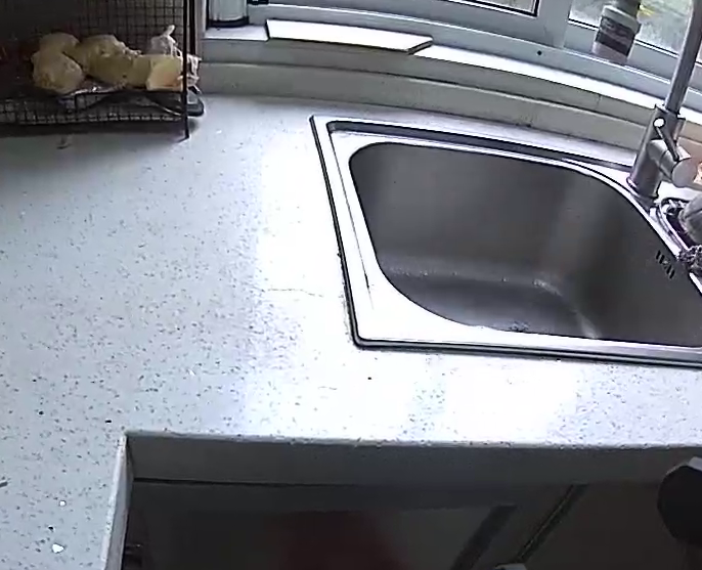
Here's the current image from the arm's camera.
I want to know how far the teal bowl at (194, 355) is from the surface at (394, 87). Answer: no teal bowl visible
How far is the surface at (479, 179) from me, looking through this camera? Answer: approx. 79.8 cm
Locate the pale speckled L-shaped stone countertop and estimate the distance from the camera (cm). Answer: (13, 351), 38.2 cm
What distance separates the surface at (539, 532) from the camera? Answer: approx. 53.4 cm
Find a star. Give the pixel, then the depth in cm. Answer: no star in view
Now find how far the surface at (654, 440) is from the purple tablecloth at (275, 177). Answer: not found
